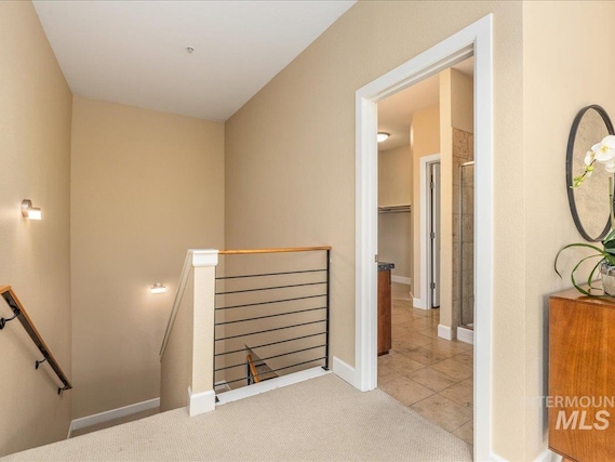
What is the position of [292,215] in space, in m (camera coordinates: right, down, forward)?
(-0.15, -0.15, 3.26)

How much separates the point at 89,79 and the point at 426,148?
4205mm

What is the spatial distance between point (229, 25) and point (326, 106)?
104 centimetres

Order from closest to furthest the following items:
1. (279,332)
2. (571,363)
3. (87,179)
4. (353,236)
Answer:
(571,363) < (353,236) < (279,332) < (87,179)

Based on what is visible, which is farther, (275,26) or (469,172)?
(469,172)

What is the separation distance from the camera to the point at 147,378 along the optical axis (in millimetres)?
4687

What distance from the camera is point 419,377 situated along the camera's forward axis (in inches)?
102

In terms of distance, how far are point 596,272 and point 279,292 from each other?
252 centimetres

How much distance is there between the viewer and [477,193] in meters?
1.63

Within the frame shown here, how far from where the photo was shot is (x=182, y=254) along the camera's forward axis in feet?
16.2

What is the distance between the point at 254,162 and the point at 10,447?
324 cm

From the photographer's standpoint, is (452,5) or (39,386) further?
(39,386)

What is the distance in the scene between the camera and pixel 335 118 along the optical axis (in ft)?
8.62

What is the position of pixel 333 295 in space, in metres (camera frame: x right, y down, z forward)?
(0.20, 0.51, 2.64)

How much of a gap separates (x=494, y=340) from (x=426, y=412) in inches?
32.3

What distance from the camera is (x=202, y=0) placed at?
8.01 ft

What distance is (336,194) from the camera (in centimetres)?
261

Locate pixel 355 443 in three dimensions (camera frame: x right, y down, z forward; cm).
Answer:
(25, 112, 176)

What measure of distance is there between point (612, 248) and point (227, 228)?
4507mm

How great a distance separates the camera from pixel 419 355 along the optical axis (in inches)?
120

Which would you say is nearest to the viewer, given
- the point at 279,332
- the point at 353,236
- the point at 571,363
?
the point at 571,363

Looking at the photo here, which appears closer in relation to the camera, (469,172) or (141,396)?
(469,172)

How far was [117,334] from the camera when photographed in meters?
4.49
